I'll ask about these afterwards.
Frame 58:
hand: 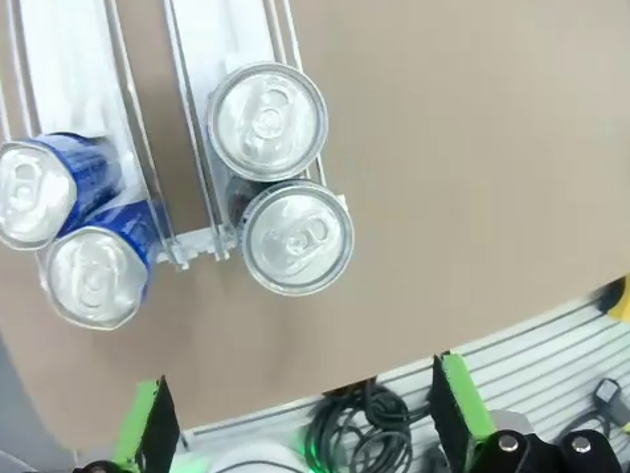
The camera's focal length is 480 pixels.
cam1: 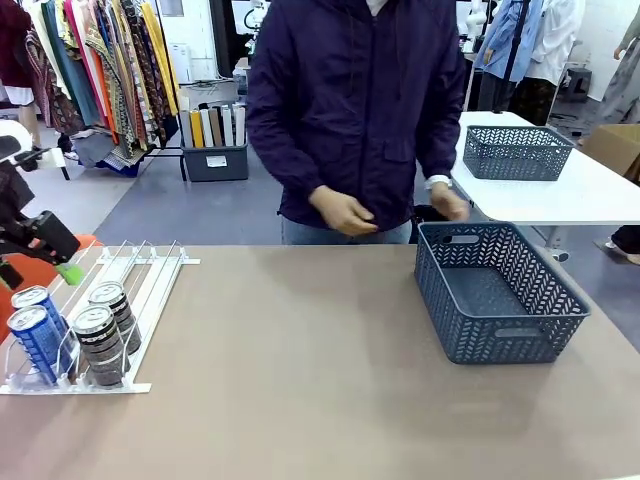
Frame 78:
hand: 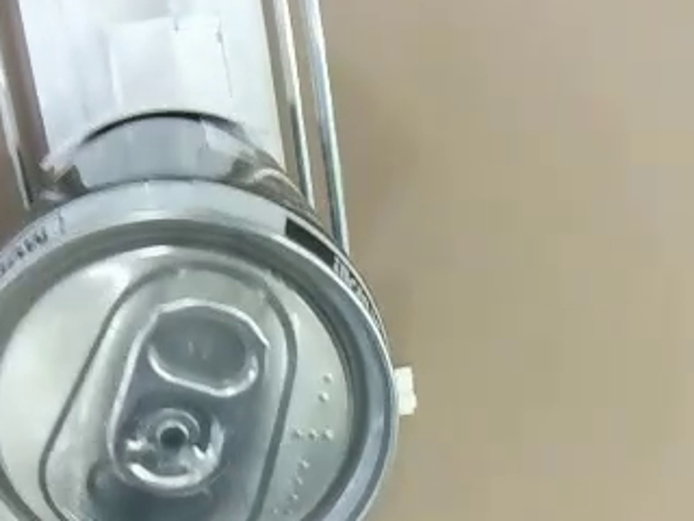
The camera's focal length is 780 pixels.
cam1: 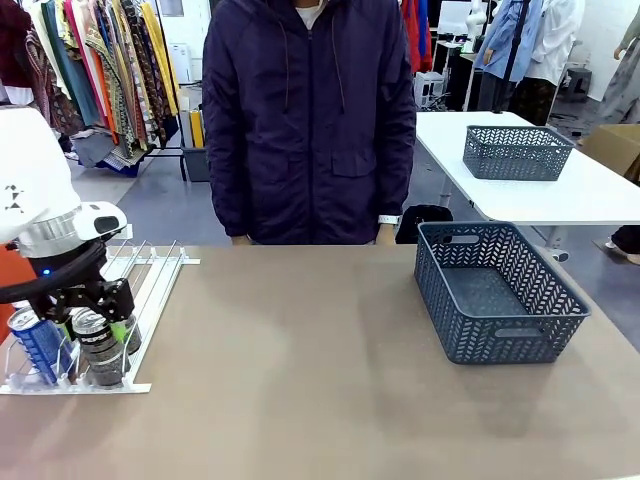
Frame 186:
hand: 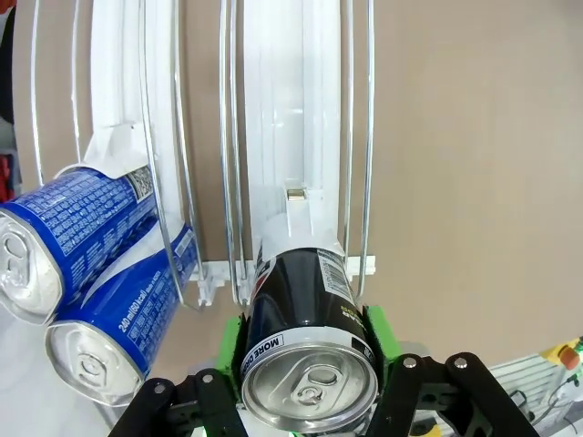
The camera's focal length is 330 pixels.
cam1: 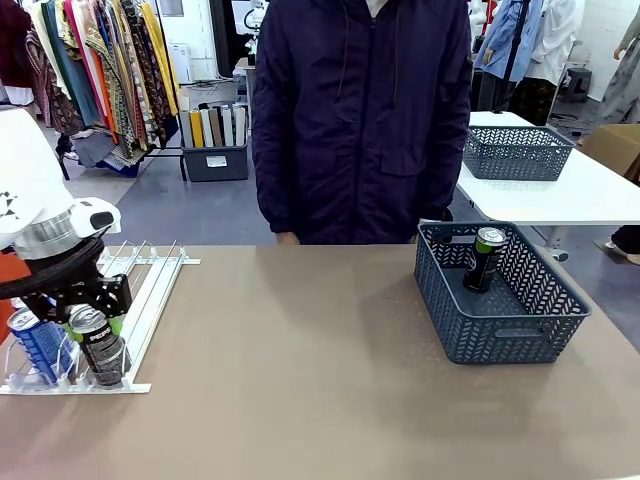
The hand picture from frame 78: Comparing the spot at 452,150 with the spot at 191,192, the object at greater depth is the spot at 452,150.
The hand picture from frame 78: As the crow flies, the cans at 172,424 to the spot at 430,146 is 16.6 cm.
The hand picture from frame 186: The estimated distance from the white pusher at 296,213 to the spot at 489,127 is 17.6 cm.
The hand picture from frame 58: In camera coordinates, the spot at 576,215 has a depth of 43.9 cm.
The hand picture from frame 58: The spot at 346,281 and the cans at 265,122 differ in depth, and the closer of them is the cans at 265,122.
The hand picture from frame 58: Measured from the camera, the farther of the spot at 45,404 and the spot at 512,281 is the spot at 512,281.
